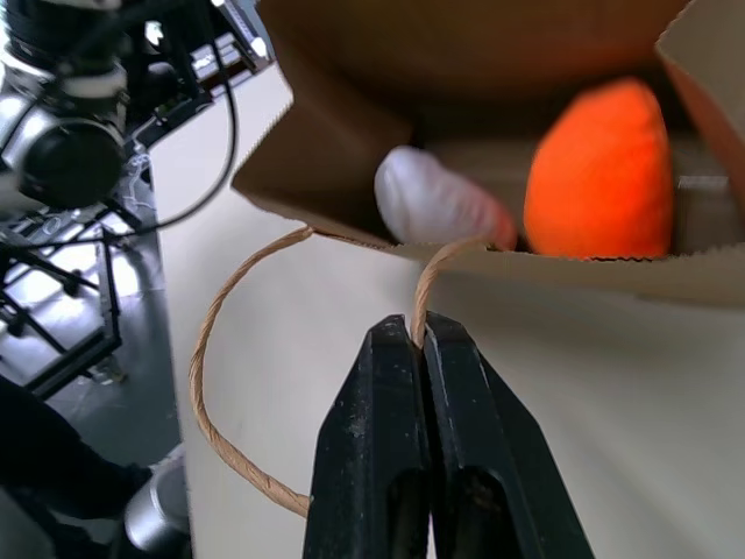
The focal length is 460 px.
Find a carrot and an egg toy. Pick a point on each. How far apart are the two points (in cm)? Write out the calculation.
Carrot: at (600, 169), depth ~ 19.7 cm
Egg toy: at (437, 204), depth ~ 23.6 cm
Gap in the image plane ~ 6.6 cm
Depth gap = 23.6 - 19.7 = 3.9 cm
Total distance = sqrt(gap in the image plane**2 + depth gap**2) = sqrt(6.6**2 + 3.9**2) = 7.7 cm
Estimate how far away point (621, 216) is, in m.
0.194
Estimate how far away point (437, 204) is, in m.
0.236
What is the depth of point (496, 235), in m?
0.244
